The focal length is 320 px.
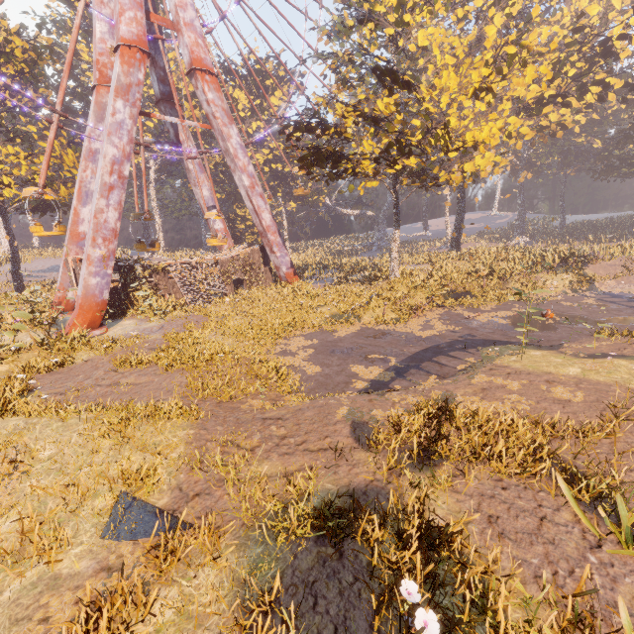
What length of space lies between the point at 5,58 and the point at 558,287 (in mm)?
42674

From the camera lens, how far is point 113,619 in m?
3.54

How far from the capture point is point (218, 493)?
5.54m

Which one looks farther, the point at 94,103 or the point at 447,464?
the point at 94,103

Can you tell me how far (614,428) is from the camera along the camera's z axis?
6523 mm

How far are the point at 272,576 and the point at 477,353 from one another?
35.6ft

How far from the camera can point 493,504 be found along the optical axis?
4969 millimetres

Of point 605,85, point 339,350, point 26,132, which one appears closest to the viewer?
point 339,350

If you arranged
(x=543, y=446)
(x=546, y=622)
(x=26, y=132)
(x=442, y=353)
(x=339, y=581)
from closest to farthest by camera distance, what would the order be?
1. (x=546, y=622)
2. (x=339, y=581)
3. (x=543, y=446)
4. (x=442, y=353)
5. (x=26, y=132)

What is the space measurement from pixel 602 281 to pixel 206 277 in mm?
28561

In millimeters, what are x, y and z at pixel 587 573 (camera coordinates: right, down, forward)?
(3028, 2862, 3543)

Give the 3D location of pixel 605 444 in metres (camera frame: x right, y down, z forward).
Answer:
(5.60, 2.47, 6.14)

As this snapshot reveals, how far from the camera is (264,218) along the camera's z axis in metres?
24.6

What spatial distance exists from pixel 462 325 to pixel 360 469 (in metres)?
12.3

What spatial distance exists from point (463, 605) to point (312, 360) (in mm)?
9391

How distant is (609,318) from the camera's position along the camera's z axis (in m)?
15.6

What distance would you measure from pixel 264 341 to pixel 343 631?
12.1 metres

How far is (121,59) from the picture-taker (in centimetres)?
1762

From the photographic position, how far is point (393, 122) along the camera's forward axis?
1788cm

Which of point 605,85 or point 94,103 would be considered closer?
point 94,103

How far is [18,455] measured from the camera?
641 centimetres

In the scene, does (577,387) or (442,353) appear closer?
(577,387)

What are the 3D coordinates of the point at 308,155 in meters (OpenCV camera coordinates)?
(-0.45, -8.61, 16.86)
